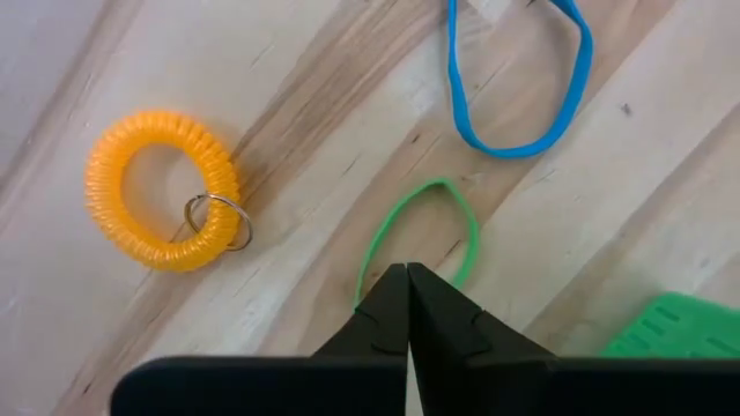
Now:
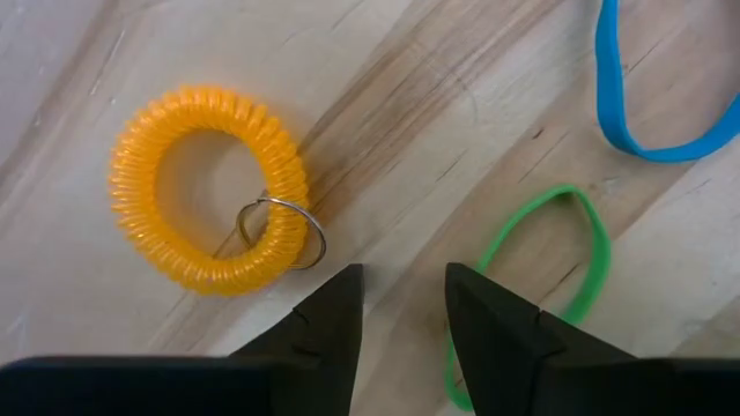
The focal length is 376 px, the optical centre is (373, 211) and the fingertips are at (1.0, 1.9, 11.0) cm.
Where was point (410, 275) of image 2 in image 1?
[327, 252]
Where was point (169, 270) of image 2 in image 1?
[132, 253]
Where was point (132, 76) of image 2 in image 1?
[101, 106]
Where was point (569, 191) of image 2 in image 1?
[440, 183]
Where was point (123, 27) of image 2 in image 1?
[92, 70]
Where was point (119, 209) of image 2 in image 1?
[93, 206]
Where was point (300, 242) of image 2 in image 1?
[234, 227]
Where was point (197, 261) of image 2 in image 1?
[154, 245]
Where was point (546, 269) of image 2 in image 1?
[433, 245]
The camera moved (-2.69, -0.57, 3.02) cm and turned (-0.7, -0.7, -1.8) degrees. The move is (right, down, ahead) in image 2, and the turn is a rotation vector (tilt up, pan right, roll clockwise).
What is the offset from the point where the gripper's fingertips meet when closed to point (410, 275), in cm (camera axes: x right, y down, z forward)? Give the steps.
Match in image 1: (327, 252)
Lens distortion: small
With the camera's turn undone = (327, 252) rotated by (0.7, 0.7, 1.8) degrees = (331, 246)
Disparity in x = 331 - 410 = -79 px
Pixels from centre = 331 - 373 = -42 px
Depth = (focal length * move right - pixels from centre * move ahead) / disparity = (376 * (-2.69) - (-42) * 3.02) / (-79) = (-1011.44 - (-126.84)) / (-79) = -884.6 / (-79) = 11.2 cm
Right of the camera = (x - centre x) * depth / focal length = (410 - 373) * 11.2 / 376 = 1.1 cm
Down from the camera = (y - centre y) * depth / focal length = (275 - 211) * 11.2 / 376 = 1.9 cm
From the fingertips = (right, down, depth) - fingertips = (1.1, 1.9, 11.2) - (1.0, 1.9, 11.0) = (0.1, 0.0, 0.2) cm
Would closing now pinch that exact spot? yes
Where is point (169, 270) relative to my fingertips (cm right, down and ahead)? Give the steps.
Match in image 1: (132, 253)
Lens distortion: small
With the camera's turn undone = (132, 253) rotated by (0.7, 0.7, 1.8) degrees = (138, 241)
Disparity in x = 138 - 169 = -31 px
Pixels from centre = 138 - 373 = -235 px
Depth = (focal length * move right - pixels from centre * move ahead) / disparity = (376 * (-2.69) - (-235) * 3.02) / (-31) = (-1011.44 - (-709.7)) / (-31) = -301.74 / (-31) = 9.7 cm
Right of the camera = (x - centre x) * depth / focal length = (169 - 373) * 9.7 / 376 = -5.3 cm
Down from the camera = (y - centre y) * depth / focal length = (270 - 211) * 9.7 / 376 = 1.5 cm
From the fingertips = (right, down, depth) - fingertips = (-5.3, 1.5, 9.7) - (1.0, 1.9, 11.0) = (-6.3, -0.4, -1.3) cm
Would closing now pinch that exact spot? no
